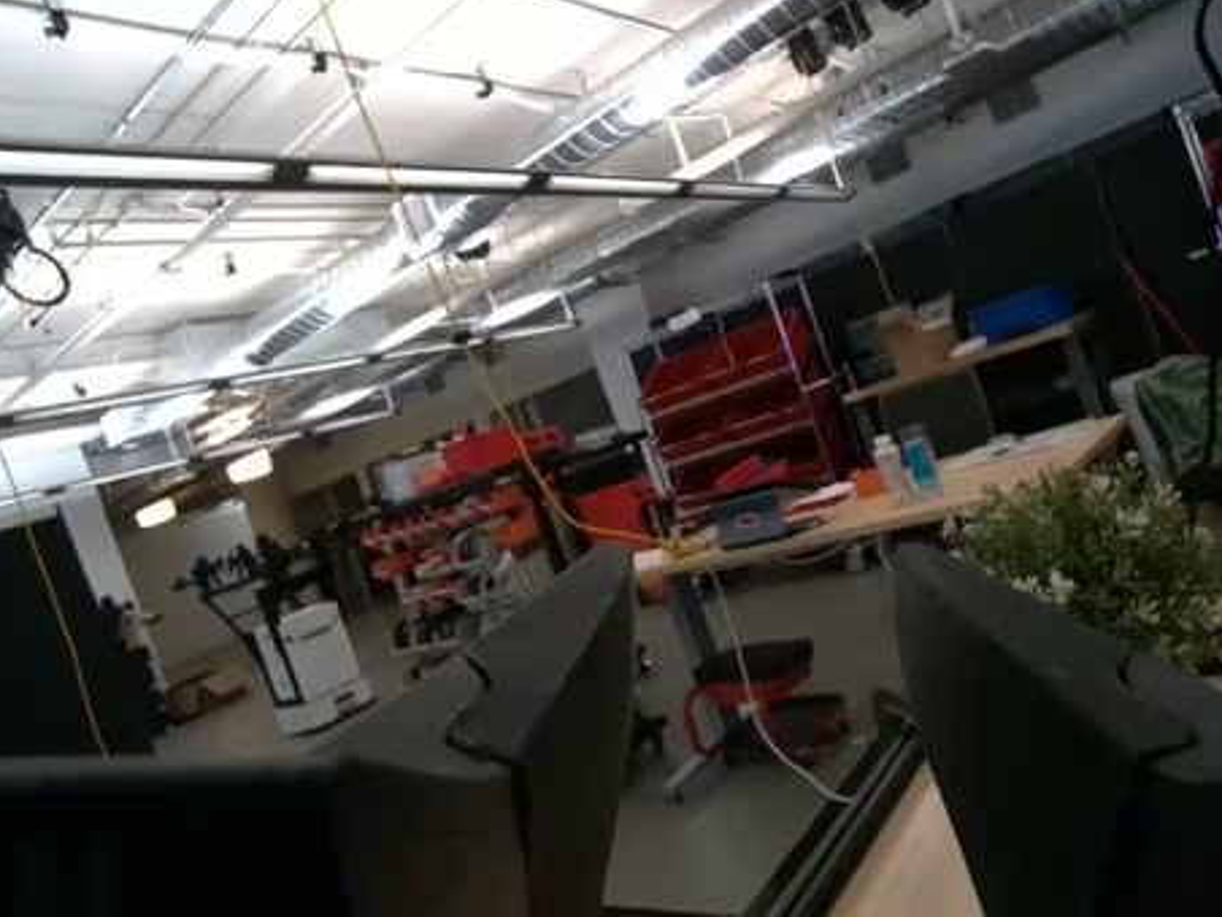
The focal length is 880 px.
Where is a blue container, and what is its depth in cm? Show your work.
Position in the image: (1042, 307)
Edge pixels: (974, 329), (1071, 297)
Apparent size = √((1071 - 974)² + (329 - 297)²) = 102 px
Real size ≈ 53.7 cm
Distance from the camera = focal length × real size / apparent size = 880 × 53.7 / 102 = 463.3 cm
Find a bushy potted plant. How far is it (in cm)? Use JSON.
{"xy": [1090, 536], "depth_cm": 53.0}
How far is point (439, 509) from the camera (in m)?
3.45
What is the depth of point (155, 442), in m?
5.12
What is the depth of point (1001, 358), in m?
4.83
